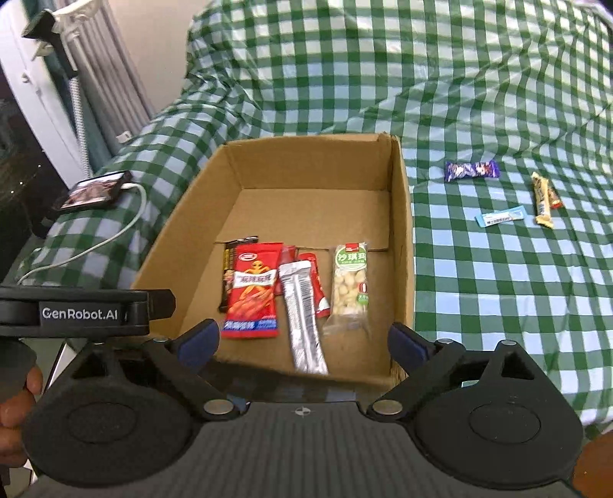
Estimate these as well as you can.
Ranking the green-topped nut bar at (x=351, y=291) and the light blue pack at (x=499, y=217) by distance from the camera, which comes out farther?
the light blue pack

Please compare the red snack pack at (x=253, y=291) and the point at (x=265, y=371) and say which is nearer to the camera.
the point at (x=265, y=371)

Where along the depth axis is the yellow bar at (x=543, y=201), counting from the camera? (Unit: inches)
14.3 in

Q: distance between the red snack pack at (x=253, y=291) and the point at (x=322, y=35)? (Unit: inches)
22.0 in

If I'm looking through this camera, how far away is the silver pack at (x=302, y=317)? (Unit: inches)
12.0 in

